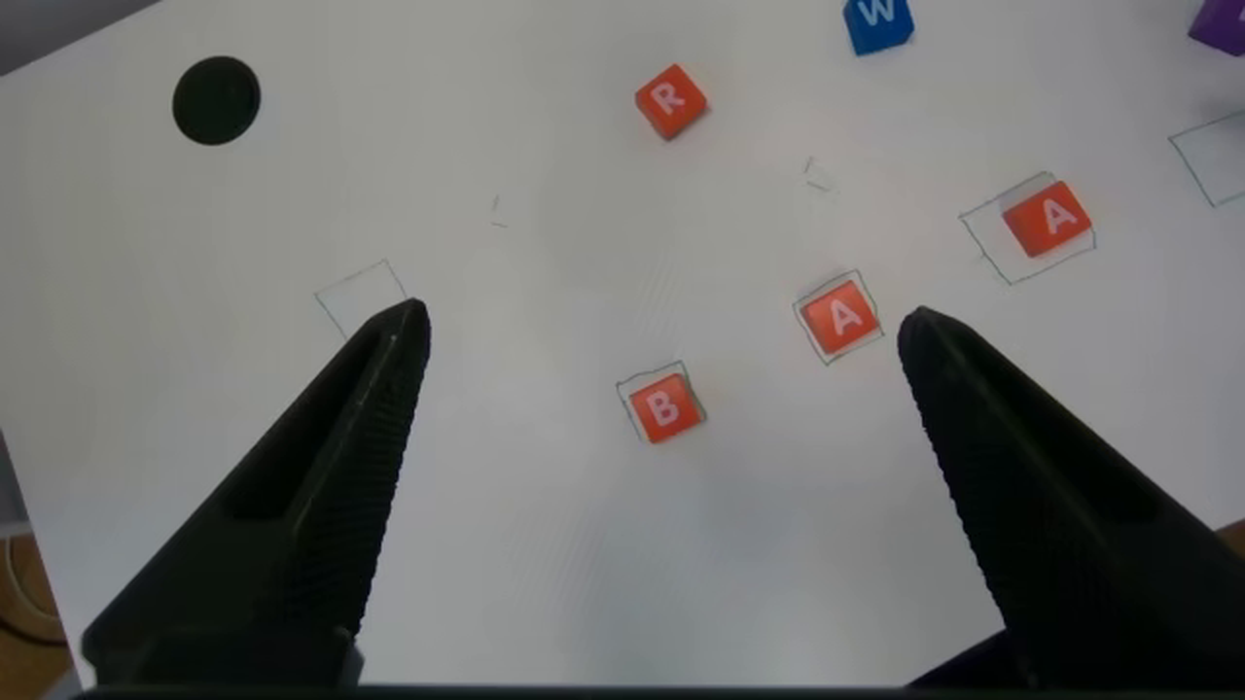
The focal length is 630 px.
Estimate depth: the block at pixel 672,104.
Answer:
~35.5 cm
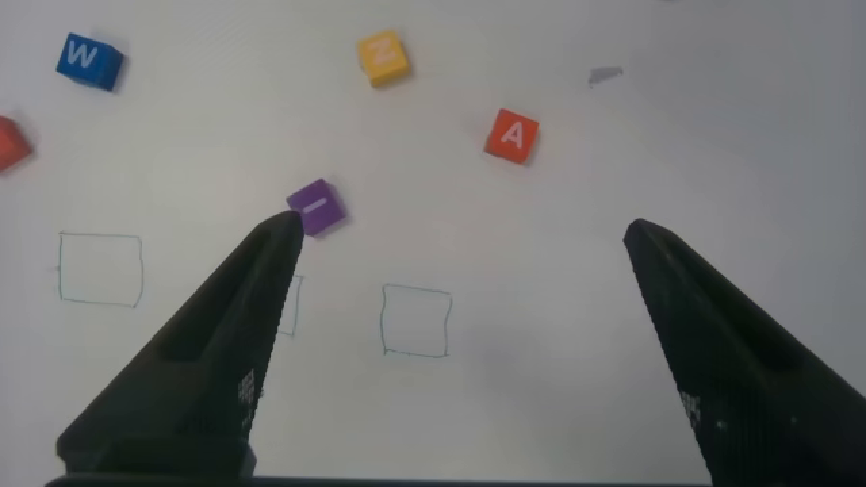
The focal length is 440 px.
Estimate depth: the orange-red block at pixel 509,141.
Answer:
~31.3 cm
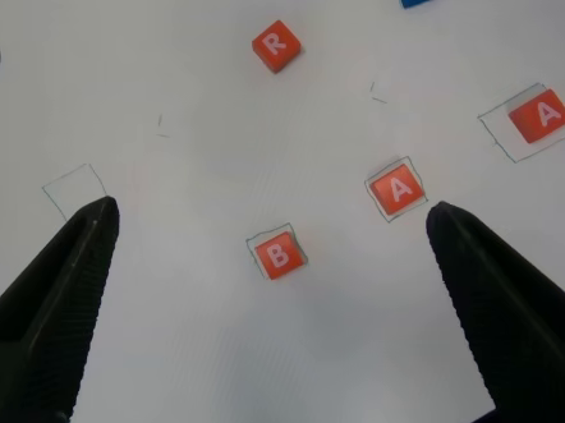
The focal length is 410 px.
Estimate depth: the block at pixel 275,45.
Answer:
~34.0 cm
